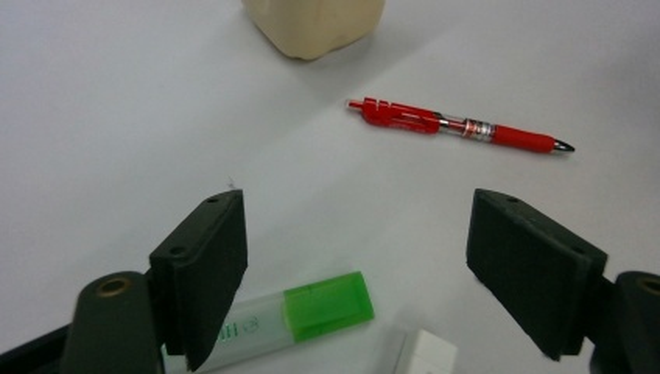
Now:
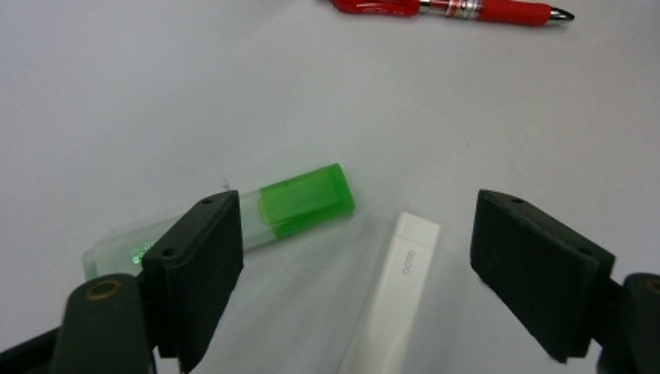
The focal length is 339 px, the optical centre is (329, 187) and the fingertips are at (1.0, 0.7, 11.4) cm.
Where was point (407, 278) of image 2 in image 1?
out of view
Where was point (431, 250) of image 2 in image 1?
[450, 372]
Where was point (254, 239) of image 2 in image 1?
[275, 343]
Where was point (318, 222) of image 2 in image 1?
[337, 329]
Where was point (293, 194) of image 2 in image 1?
[316, 299]
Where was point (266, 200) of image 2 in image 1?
[290, 303]
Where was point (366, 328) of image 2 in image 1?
out of view
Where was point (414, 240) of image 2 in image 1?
[433, 362]
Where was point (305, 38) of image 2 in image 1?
[335, 144]
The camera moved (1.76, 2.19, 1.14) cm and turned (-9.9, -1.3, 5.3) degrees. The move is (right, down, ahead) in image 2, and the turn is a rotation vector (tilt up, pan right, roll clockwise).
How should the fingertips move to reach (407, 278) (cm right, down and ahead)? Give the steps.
Same point in image 1: out of view, so can't triangulate
Depth ≈ 14.0 cm
Right of the camera = (x - centre x) * depth / focal length = (407 - 329) * 14.0 / 339 = 3.2 cm
Down from the camera = (y - centre y) * depth / focal length = (278 - 187) * 14.0 / 339 = 3.8 cm
Offset = (right, down, depth) - fingertips = (3.2, 3.8, 14.0) - (1.0, 0.7, 11.4) = (2.2, 3.1, 2.6) cm
Would closing now pinch that exact spot? no
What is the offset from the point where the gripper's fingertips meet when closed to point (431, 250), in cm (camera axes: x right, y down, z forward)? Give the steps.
Same point in image 1: (450, 372)
Lens distortion: small
Without the rotation = (450, 372) rotated by (9.9, 1.3, -5.3) degrees = (463, 292)
Shift in y = 292 - 250 = 42 px
Pixels from centre = 292 - 187 = 105 px
Depth = (focal length * move down - pixels from centre * move ahead) / shift = (339 * 2.19 - 105 * 1.14) / 42 = (742.41 - 119.7) / 42 = 622.71 / 42 = 14.8 cm
Right of the camera = (x - centre x) * depth / focal length = (431 - 329) * 14.8 / 339 = 4.5 cm
Down from the camera = (y - centre y) * depth / focal length = (250 - 187) * 14.8 / 339 = 2.8 cm
Offset = (right, down, depth) - fingertips = (4.5, 2.8, 14.8) - (1.0, 0.7, 11.4) = (3.5, 2.1, 3.4) cm
Would closing now pinch that exact spot? no
